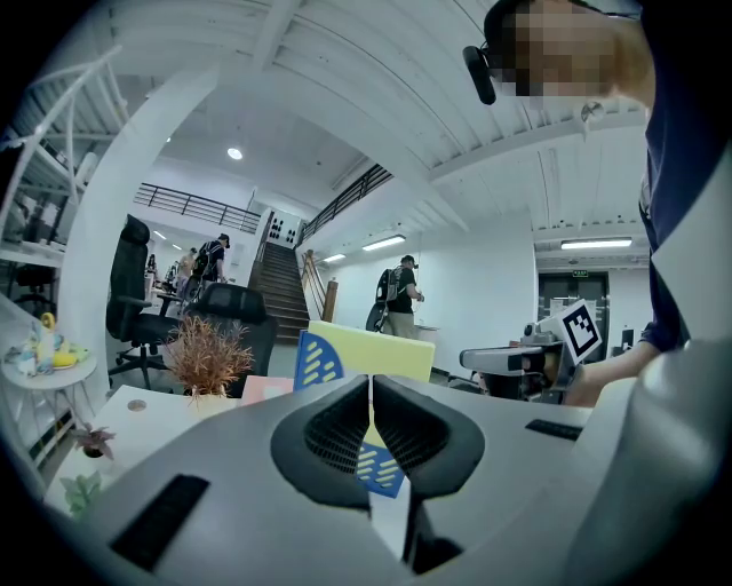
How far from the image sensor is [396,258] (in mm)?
3687

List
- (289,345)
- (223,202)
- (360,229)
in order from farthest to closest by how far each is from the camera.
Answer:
1. (223,202)
2. (360,229)
3. (289,345)

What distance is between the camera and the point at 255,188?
553.0cm

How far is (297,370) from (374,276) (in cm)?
384.5

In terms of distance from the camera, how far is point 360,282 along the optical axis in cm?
448.4

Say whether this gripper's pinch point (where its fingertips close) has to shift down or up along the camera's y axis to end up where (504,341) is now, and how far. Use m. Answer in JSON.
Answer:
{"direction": "down", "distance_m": 0.589}

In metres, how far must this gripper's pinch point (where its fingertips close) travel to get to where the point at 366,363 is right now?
0.191

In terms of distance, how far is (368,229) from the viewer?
3494 millimetres

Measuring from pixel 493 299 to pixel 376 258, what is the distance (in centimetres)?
276.2

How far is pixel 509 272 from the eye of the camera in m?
1.933

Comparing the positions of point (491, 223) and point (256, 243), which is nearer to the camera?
point (491, 223)

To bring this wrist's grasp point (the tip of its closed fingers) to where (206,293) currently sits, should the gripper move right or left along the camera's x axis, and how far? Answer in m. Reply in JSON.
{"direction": "left", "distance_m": 0.810}

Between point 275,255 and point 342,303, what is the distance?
271.1 centimetres

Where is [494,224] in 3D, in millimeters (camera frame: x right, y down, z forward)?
(1934, -1018, 2170)

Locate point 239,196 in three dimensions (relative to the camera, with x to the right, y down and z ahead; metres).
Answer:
(-4.728, -3.564, 5.079)

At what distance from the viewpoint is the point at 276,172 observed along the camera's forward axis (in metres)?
5.052

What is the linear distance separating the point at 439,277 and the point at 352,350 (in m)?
2.820

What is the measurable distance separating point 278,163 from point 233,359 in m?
6.841

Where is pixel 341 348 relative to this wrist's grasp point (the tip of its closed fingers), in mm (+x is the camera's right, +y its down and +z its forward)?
(-55, 50, 196)

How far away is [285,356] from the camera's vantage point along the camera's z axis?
7.865 ft

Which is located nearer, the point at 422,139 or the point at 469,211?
the point at 422,139

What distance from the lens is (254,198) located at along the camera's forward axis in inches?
235.56

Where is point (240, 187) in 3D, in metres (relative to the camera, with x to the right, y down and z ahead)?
(-4.740, -3.950, 5.049)

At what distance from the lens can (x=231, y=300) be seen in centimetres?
76.8

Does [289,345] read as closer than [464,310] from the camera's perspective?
No

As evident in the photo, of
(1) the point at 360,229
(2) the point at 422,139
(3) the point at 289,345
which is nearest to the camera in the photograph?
(2) the point at 422,139

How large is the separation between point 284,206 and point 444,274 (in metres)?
7.074
